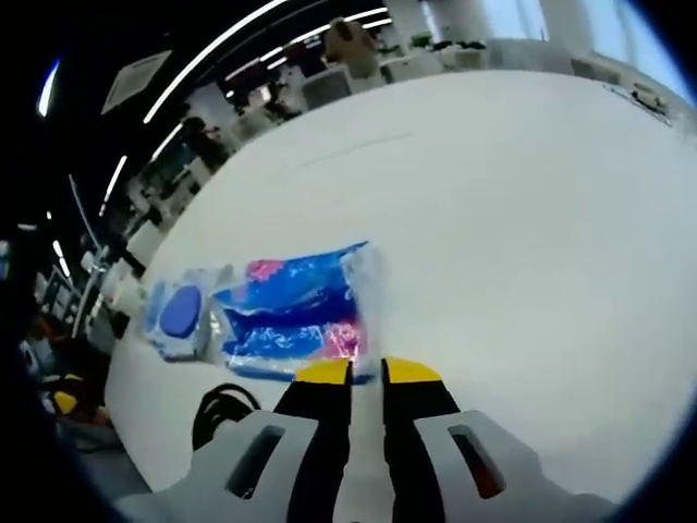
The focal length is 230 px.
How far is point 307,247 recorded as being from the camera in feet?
0.722

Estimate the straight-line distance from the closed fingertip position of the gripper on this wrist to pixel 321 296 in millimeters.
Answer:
46

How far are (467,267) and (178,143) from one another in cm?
469.4

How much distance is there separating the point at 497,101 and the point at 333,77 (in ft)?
4.357

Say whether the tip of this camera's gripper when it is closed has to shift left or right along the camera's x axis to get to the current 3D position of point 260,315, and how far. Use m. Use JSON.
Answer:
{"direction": "left", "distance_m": 0.081}

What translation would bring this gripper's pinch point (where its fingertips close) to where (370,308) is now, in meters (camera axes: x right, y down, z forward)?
(-0.003, -0.020, 0.025)

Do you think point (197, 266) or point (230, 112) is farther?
point (230, 112)

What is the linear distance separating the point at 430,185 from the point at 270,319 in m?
0.187

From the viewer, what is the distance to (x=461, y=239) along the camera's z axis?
0.161 m

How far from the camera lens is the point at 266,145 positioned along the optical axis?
68.3 cm

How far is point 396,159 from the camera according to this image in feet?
0.888

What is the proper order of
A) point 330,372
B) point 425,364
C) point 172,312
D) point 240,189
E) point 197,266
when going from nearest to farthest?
point 330,372 < point 425,364 < point 172,312 < point 197,266 < point 240,189

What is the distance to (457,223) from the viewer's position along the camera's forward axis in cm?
17.1

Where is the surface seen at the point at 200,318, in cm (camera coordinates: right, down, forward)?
(-16.4, 6.5, 19.4)

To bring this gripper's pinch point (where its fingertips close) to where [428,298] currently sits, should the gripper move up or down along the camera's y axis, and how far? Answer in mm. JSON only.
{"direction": "up", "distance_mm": 29}

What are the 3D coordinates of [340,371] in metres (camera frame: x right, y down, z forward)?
(-0.008, 0.049, 0.090)

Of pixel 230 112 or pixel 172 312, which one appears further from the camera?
pixel 230 112

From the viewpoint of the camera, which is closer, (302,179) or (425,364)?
(425,364)

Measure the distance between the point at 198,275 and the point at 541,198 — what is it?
38.8cm

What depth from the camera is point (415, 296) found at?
146 mm

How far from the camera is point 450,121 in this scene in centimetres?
30.5

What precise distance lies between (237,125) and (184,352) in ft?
9.683

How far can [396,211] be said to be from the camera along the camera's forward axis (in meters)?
0.206

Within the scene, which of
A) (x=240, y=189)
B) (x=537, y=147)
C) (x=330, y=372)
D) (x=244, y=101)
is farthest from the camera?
(x=244, y=101)

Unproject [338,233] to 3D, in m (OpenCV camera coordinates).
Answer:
(-0.019, -0.021, 0.216)

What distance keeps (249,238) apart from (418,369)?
0.868ft

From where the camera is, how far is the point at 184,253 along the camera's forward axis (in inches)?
14.44
